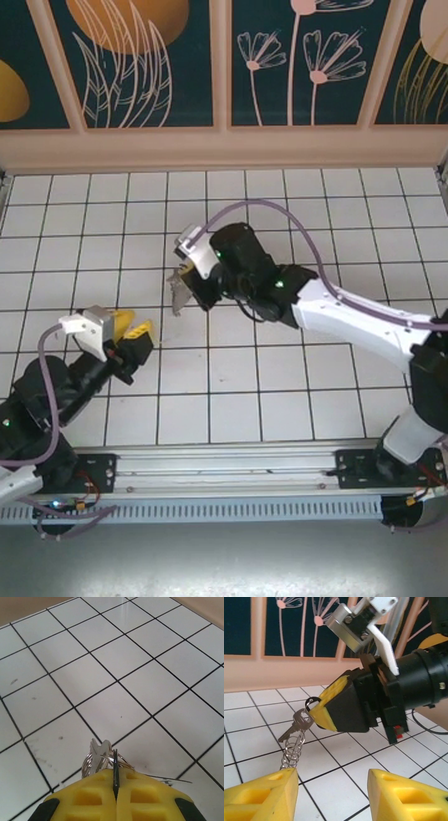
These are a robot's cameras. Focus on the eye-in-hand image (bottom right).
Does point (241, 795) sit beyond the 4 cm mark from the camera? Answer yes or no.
yes
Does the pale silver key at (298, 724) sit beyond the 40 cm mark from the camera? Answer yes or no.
no
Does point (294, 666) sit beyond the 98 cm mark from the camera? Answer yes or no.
no
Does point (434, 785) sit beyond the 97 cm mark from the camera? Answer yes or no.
no
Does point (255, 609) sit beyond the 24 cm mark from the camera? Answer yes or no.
yes
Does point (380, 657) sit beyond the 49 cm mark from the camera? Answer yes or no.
no
